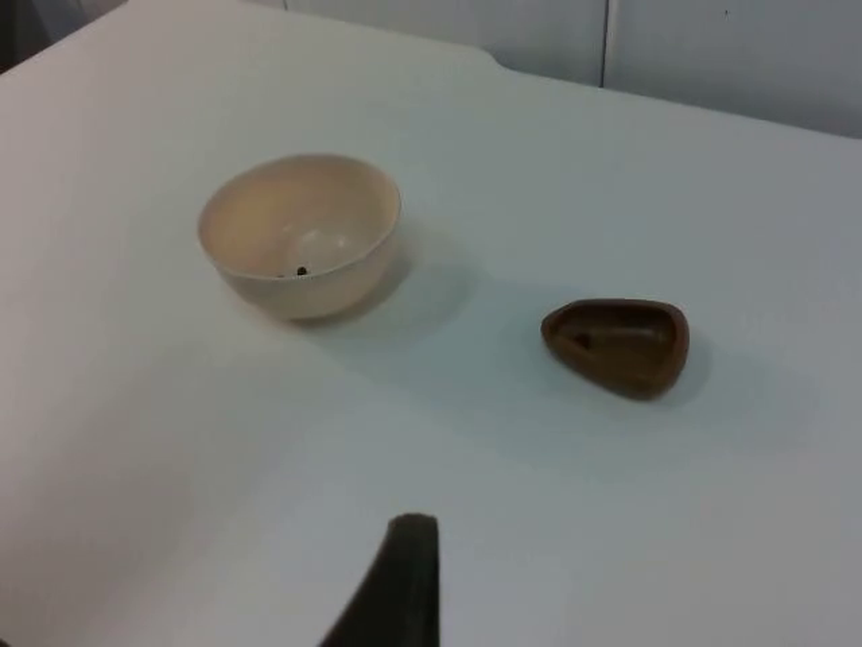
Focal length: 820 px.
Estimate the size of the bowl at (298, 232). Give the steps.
Physical size ≈ 13.8 cm
Edges: (200, 237), (393, 237)
Size in the image = 393 - 200 = 193 px
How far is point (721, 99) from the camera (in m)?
0.780
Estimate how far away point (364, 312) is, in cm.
60.9
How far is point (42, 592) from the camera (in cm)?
46.9
